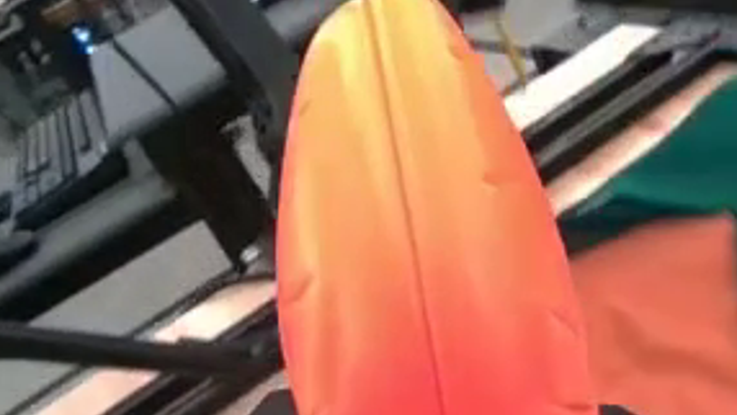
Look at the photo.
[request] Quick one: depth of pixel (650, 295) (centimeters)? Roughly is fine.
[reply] About 52 cm.
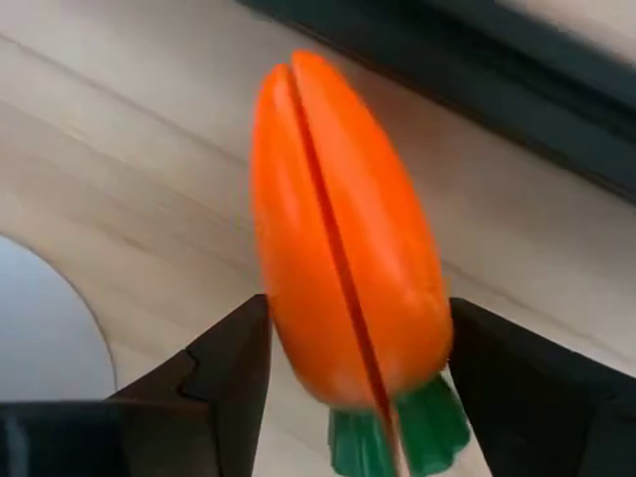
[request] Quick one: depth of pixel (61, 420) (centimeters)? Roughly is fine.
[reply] About 3 cm.
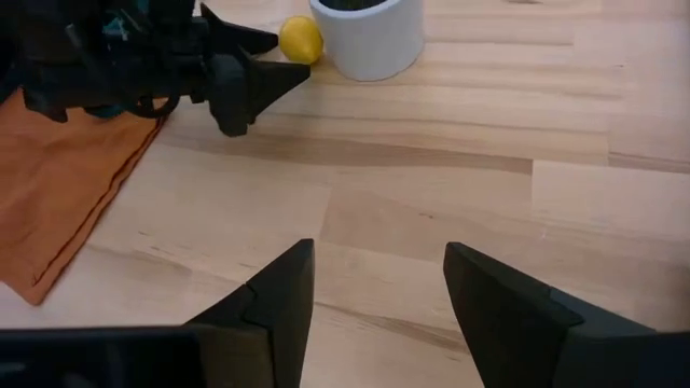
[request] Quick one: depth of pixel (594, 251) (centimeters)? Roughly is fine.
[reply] About 23 cm.
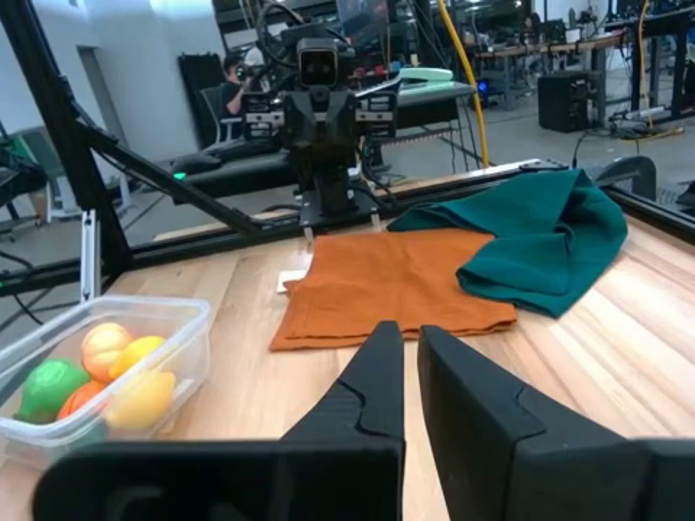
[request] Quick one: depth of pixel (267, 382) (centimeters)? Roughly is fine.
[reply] About 41 cm.
